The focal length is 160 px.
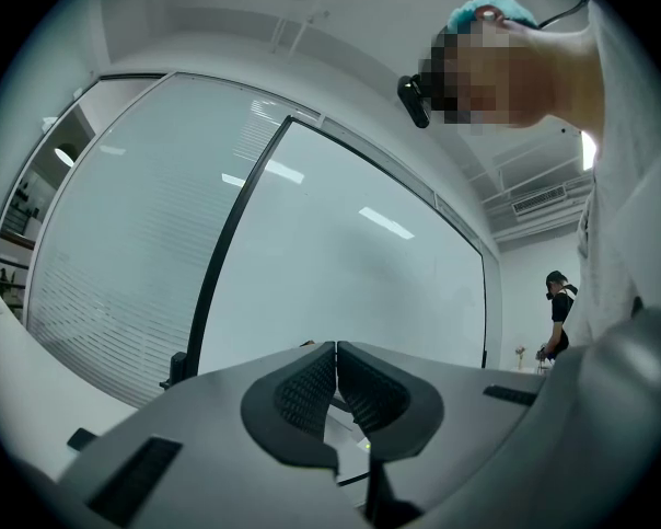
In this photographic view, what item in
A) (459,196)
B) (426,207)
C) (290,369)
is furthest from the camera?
(459,196)

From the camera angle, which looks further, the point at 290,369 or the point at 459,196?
the point at 459,196

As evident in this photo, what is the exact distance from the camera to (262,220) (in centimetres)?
27.6

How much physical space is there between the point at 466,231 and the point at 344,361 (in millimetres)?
2135

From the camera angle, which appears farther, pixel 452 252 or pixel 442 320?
pixel 452 252

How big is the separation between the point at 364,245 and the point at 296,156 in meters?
0.259

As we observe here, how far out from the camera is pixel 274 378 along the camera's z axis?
0.207ft

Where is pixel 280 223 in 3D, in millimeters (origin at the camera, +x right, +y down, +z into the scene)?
(-91, -74, 290)

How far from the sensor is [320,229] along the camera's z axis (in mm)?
325

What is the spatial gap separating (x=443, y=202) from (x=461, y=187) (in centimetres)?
84.3

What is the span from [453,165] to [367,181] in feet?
7.794

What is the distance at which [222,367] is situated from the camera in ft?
0.666

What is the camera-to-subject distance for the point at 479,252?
30.64 inches

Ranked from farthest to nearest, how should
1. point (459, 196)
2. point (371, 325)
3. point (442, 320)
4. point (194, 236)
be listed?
point (459, 196), point (442, 320), point (371, 325), point (194, 236)

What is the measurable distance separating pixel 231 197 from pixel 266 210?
10.2 cm

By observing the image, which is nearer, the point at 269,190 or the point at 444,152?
the point at 269,190

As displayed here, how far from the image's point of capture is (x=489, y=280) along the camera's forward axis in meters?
1.700

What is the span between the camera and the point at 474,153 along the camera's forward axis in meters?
1.571

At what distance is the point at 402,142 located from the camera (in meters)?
1.204

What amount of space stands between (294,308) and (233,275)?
0.113 meters

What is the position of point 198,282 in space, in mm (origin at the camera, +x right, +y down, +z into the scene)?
(-210, 28, 224)

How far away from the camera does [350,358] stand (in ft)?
0.296

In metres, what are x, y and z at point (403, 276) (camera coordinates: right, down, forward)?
(0.190, 0.032, 0.409)
